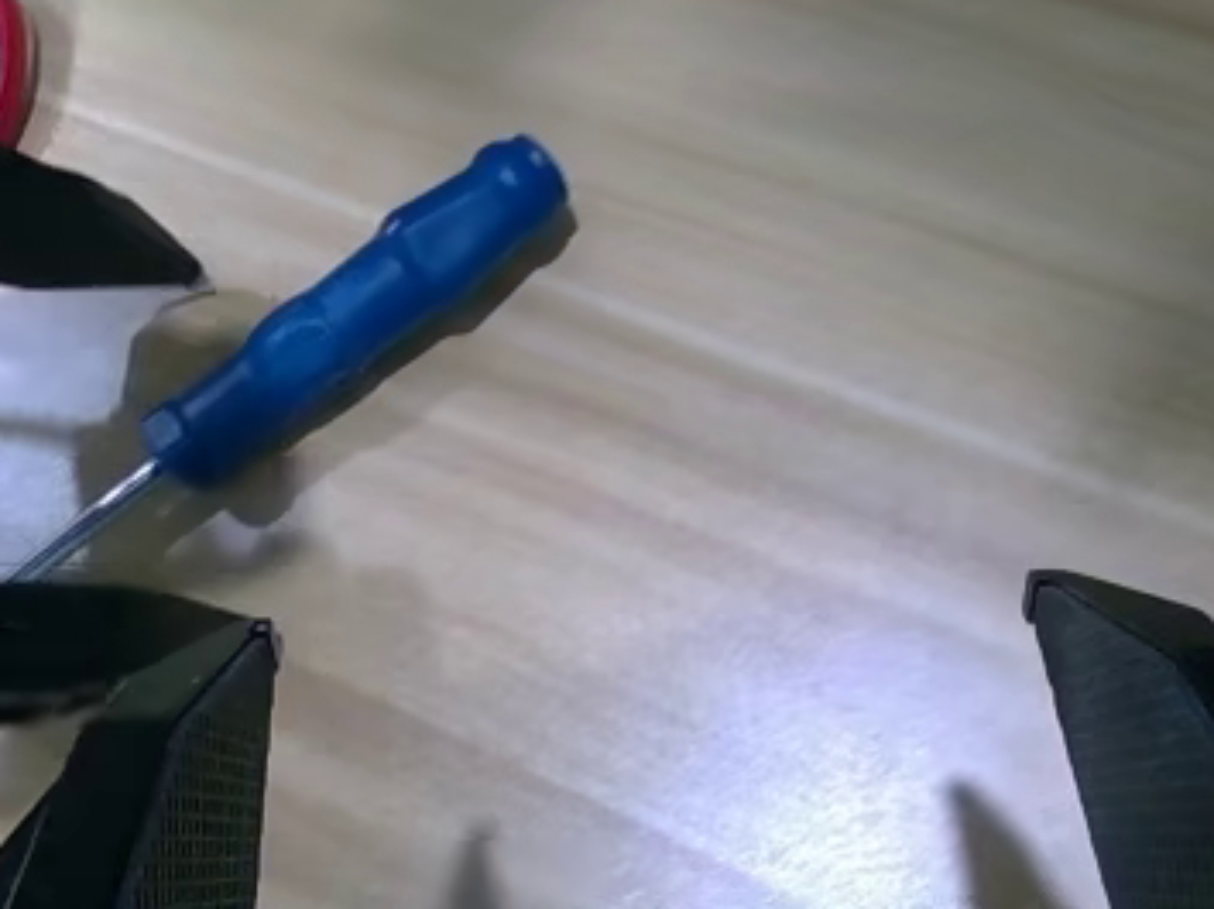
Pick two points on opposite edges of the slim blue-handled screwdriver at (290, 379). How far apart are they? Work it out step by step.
Actual size ≈ 1.8 cm
Opposite edges: (254, 334), (317, 411)
Size in the image = √((317 - 254)² + (411 - 334)²) = 99 px
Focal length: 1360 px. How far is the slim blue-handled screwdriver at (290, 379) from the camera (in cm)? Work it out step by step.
Depth = focal length · actual size / size in the image = 1360 · 1.8 / 99 = 24.7 cm
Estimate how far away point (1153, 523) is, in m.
0.23
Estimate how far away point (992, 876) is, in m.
0.22
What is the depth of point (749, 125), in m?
0.26
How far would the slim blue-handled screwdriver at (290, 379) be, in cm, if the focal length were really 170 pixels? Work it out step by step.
Depth = focal length · actual size / size in the image = 170 · 1.8 / 99 = 3.1 cm
